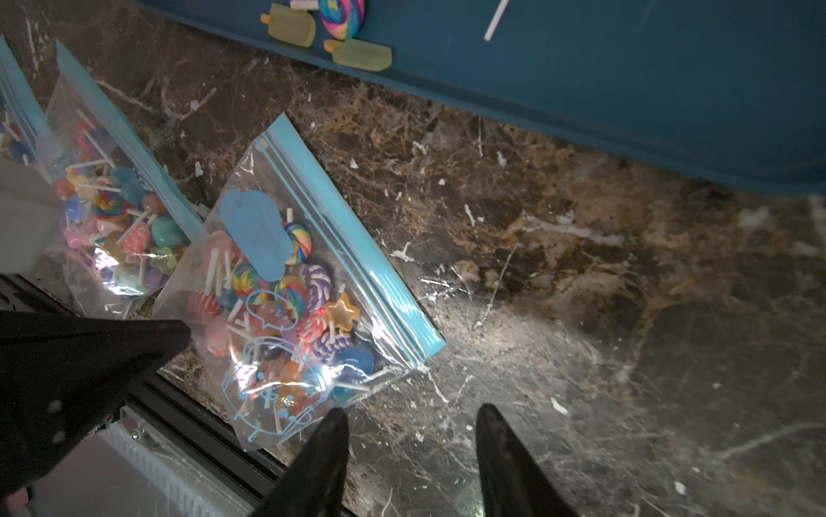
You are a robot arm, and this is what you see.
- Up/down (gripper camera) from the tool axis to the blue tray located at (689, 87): up
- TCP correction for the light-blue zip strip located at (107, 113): 0.21 m left / 0.08 m up
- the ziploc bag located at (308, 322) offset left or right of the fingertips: 0.06 m left
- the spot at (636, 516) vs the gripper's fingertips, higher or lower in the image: lower
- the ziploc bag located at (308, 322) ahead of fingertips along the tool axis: 0.08 m
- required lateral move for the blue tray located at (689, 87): right
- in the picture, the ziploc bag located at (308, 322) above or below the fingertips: above
